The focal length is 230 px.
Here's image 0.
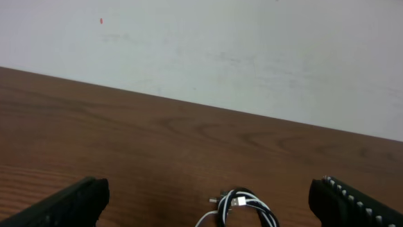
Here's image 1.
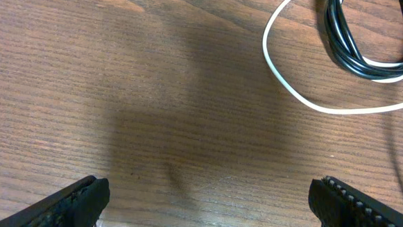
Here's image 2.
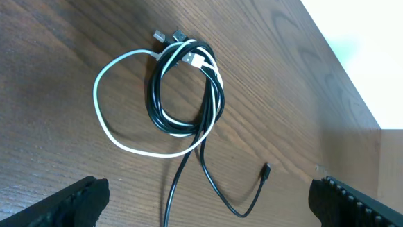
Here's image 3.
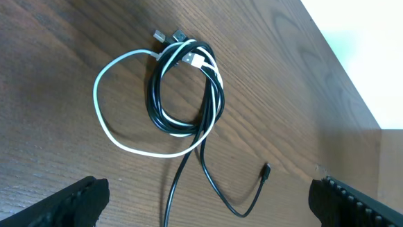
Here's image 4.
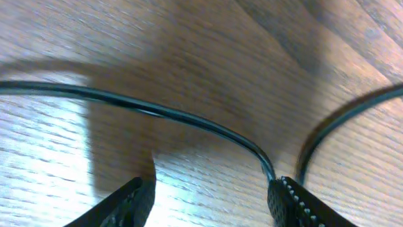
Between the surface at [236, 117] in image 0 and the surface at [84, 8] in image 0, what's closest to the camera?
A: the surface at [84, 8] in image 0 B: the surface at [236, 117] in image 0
A: the surface at [84, 8] in image 0

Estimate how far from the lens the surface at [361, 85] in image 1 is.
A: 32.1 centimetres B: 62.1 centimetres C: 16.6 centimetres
C: 16.6 centimetres

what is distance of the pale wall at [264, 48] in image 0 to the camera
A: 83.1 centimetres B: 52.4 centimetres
B: 52.4 centimetres

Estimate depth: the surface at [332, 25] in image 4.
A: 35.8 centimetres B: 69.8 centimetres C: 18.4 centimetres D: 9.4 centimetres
D: 9.4 centimetres

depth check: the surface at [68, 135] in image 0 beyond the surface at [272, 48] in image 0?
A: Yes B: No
B: No

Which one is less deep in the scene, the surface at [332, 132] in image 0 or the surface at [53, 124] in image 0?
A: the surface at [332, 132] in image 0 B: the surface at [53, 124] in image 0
B: the surface at [53, 124] in image 0

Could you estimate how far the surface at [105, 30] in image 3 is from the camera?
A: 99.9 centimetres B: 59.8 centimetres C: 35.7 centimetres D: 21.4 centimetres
D: 21.4 centimetres

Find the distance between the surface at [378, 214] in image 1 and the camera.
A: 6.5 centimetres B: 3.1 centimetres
A: 6.5 centimetres

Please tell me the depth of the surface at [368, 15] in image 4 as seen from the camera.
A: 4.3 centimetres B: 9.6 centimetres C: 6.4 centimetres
B: 9.6 centimetres

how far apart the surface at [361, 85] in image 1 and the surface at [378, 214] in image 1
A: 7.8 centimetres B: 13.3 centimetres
B: 13.3 centimetres

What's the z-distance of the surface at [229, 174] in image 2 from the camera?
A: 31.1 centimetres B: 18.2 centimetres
A: 31.1 centimetres

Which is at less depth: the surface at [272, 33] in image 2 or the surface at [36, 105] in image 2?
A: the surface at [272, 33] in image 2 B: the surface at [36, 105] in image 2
B: the surface at [36, 105] in image 2

